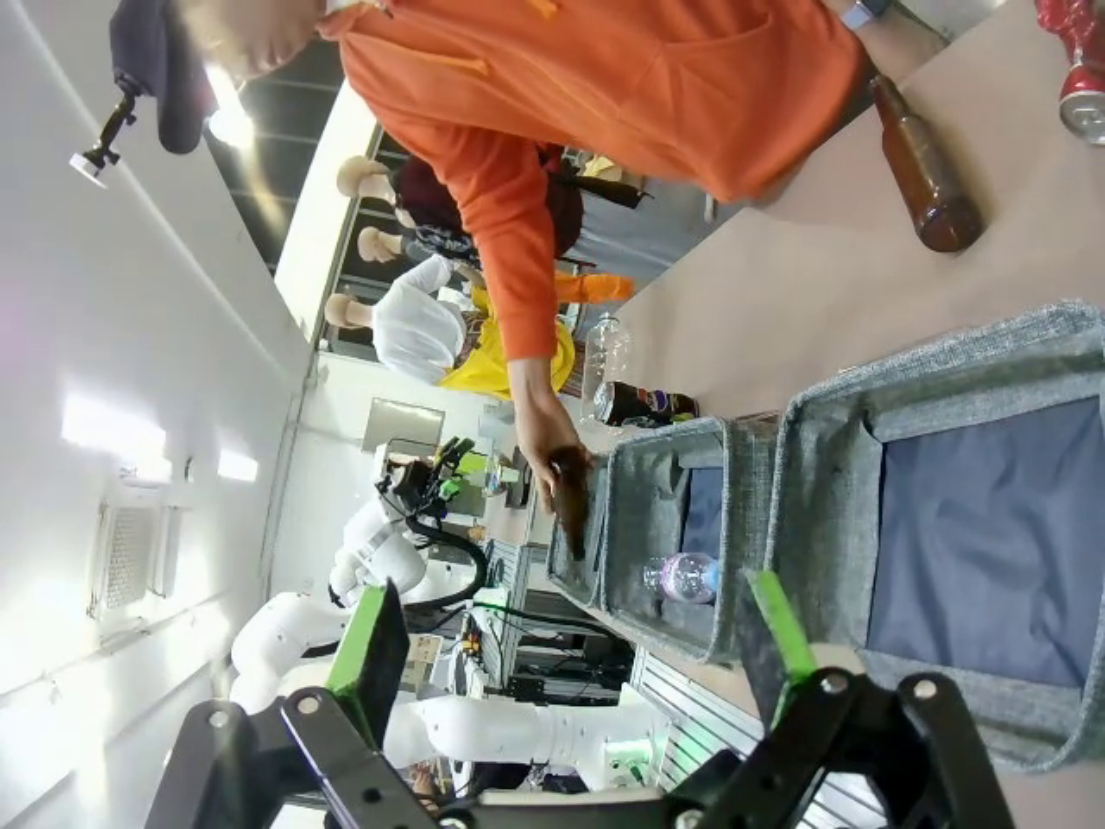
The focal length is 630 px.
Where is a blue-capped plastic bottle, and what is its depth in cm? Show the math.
Position in the image: (684, 577)
Edges: (681, 553), (681, 601)
Apparent size = 601 - 553 = 48 px
Physical size ≈ 5.3 cm
Distance from the camera = focal length * physical size / apparent size = 630 * 5.3 / 48 = 69.6 cm
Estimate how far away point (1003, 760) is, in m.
0.24
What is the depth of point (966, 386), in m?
0.34
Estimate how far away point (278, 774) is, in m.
0.09
